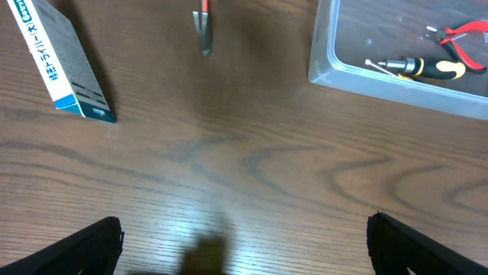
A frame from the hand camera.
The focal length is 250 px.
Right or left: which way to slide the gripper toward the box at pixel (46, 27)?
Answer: Left
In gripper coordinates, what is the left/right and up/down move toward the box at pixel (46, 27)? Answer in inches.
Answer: 8.0in left and 2.5in up
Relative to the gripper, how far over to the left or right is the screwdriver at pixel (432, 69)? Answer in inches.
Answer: 10.5in right
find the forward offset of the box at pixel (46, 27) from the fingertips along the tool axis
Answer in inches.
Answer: 8.1in
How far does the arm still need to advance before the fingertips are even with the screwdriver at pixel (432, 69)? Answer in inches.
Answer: 11.2in
